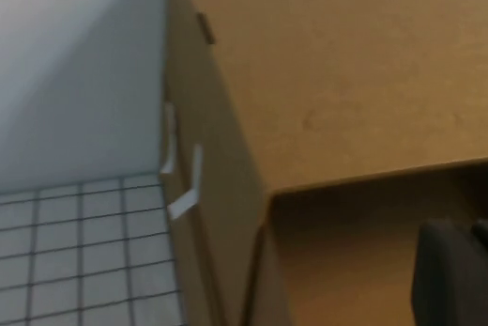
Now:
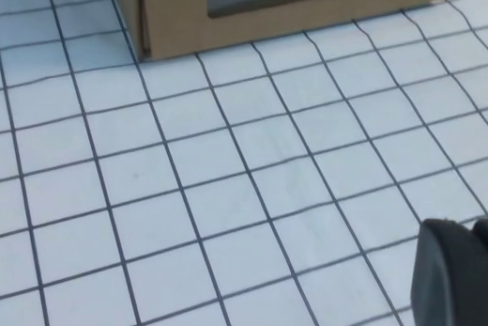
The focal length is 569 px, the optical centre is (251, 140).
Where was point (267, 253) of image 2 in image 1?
out of view
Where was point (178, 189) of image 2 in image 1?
out of view
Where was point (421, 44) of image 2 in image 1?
out of view
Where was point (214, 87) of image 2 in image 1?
out of view
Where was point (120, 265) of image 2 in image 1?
out of view
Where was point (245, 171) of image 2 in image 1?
out of view
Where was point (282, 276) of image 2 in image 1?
out of view
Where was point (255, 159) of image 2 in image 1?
out of view
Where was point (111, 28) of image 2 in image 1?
out of view
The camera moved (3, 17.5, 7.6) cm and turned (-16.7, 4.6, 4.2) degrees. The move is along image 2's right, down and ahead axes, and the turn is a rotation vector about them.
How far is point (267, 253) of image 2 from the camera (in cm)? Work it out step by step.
In image 1: out of view, so can't triangulate
Depth ≈ 36.7 cm
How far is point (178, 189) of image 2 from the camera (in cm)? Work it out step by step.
In image 1: out of view, so can't triangulate
Depth ≈ 39.1 cm
